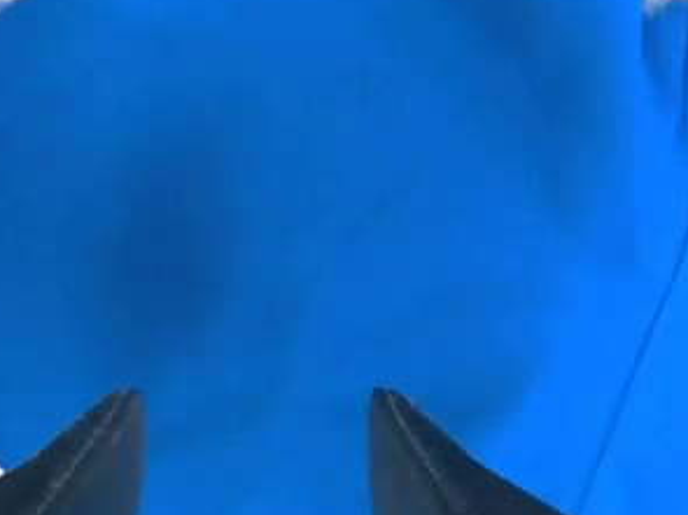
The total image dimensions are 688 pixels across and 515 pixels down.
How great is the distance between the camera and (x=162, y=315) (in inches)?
7.28

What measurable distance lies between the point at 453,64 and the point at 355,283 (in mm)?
48

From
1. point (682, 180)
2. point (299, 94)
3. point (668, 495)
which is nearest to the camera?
point (299, 94)

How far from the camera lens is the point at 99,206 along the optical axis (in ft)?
0.580

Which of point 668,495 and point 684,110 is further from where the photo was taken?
point 668,495

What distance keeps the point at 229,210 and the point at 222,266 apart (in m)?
0.012

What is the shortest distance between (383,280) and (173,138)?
0.052m

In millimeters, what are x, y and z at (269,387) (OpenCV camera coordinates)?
(-16, 28, 195)

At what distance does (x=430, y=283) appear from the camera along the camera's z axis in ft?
0.638

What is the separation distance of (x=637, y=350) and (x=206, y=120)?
4.26 inches

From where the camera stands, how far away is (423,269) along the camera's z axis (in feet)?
0.634

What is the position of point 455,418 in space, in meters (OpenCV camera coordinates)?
(0.024, 0.036, 0.205)

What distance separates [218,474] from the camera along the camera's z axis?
0.650 ft

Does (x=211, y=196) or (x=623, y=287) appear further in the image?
(x=623, y=287)

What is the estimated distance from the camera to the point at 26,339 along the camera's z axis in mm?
181

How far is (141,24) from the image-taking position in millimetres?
170

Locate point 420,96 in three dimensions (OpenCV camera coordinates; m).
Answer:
(0.015, -0.031, 0.183)

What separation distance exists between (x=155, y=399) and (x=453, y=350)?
2.55 inches

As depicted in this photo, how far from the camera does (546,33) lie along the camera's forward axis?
0.601 ft

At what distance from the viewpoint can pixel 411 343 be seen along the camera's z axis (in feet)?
0.648

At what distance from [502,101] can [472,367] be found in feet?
0.187

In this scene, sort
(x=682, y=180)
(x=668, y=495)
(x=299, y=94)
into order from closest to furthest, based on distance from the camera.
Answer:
(x=299, y=94) < (x=682, y=180) < (x=668, y=495)
